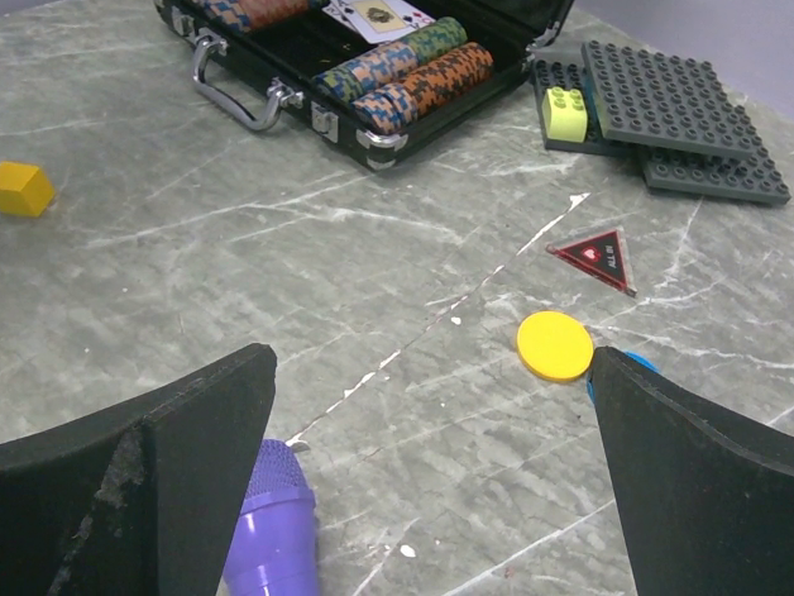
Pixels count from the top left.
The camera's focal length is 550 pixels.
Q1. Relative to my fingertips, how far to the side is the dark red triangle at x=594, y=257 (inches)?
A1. 4.4in to the right

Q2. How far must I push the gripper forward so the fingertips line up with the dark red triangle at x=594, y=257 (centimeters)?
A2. 19.8cm

